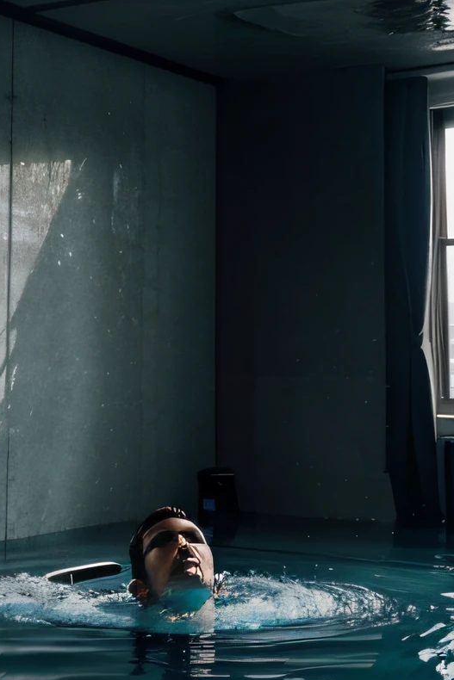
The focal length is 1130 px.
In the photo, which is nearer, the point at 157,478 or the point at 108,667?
the point at 108,667

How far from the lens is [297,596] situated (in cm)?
465

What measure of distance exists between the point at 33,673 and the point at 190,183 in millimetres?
4837

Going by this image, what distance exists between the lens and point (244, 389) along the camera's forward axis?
7.91 metres

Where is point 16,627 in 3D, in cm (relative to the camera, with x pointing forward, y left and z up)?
(411, 75, -103)

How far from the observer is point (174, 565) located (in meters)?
4.05

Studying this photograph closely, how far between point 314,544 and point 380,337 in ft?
5.70

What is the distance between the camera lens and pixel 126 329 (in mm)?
7226

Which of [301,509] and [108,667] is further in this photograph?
[301,509]

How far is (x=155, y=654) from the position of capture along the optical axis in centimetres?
371

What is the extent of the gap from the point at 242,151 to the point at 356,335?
5.17 ft

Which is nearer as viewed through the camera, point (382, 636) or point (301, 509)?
point (382, 636)

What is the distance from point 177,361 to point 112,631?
3.77m

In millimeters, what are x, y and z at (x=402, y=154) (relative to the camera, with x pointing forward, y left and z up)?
(7356, -1153, 1218)

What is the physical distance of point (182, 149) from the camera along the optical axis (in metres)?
7.74

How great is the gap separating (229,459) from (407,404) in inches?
54.4

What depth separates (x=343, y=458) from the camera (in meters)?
7.51

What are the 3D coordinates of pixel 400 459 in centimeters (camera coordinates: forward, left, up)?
(731, -112, -77)

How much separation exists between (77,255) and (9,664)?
360 centimetres

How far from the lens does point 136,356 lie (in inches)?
288

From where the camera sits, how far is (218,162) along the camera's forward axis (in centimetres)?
808
